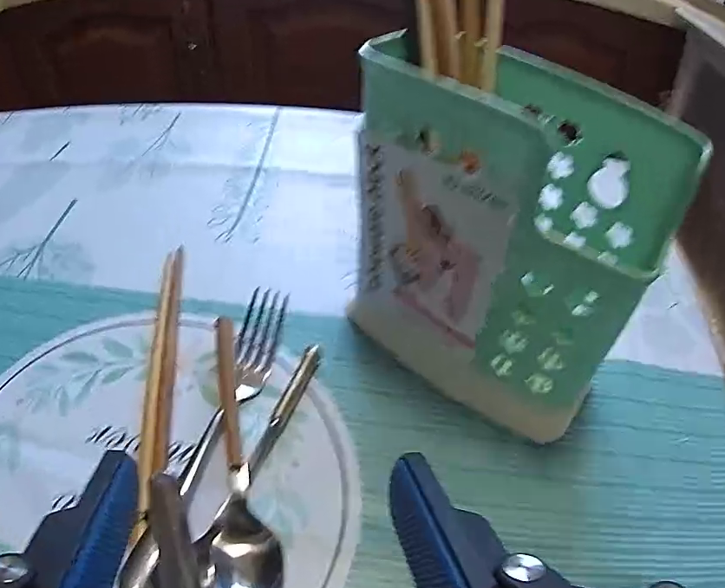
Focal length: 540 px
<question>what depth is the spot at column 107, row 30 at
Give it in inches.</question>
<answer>Maybe 27.8 in.</answer>
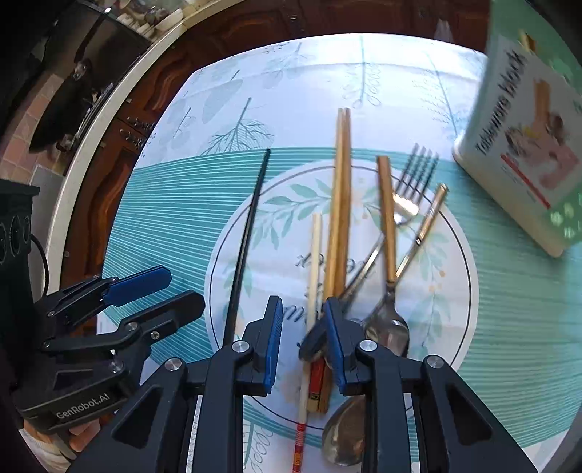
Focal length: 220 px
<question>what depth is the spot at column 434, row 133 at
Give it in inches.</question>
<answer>Maybe 5.0 in.</answer>
